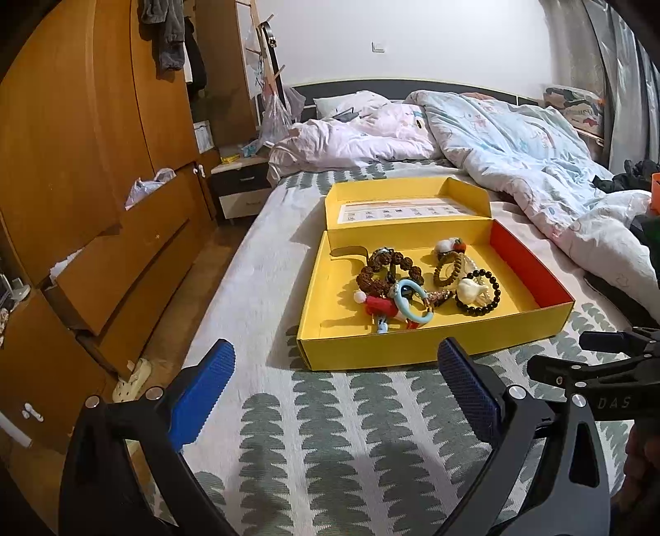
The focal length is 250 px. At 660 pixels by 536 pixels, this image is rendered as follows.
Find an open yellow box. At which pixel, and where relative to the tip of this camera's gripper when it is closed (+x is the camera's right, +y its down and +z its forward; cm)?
[359,351], offset (2.8, 4.8, 11.6)

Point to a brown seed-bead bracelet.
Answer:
(373,271)

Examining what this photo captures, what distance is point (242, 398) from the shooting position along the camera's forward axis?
0.819ft

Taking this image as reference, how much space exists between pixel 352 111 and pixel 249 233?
3.026ft

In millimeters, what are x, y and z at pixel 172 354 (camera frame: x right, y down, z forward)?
(-636, 341, 835)

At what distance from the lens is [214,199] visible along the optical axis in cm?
158.0

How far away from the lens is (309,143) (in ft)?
3.01

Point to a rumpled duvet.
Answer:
(515,139)

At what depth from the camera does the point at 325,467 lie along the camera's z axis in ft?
0.60

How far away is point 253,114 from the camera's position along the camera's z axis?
145.7 centimetres

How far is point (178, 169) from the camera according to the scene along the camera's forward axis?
1.19m

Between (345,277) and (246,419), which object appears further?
(345,277)

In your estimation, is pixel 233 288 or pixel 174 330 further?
pixel 174 330

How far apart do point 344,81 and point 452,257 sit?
1.59 metres

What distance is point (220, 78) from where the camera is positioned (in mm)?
1271

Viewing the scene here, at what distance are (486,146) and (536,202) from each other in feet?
1.93

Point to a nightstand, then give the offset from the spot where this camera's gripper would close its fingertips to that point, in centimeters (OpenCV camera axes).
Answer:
[239, 185], offset (-58.6, -56.6, 136.3)

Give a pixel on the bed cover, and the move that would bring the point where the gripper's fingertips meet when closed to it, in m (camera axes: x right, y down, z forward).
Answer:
[330, 432], offset (-0.001, 0.126, 0.083)

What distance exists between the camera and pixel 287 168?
100.3 cm

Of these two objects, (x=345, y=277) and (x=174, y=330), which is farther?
(x=174, y=330)

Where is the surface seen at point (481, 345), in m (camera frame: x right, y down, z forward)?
(0.163, 0.084, 0.235)

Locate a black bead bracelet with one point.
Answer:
(493, 297)

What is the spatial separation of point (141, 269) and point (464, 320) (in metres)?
0.96
